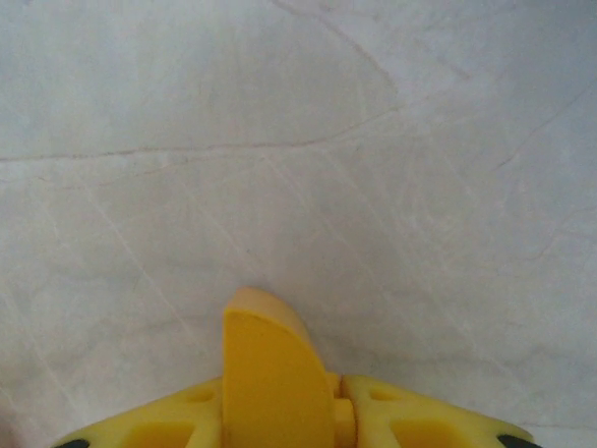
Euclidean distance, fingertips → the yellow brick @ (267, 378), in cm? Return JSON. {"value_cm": 2.2}
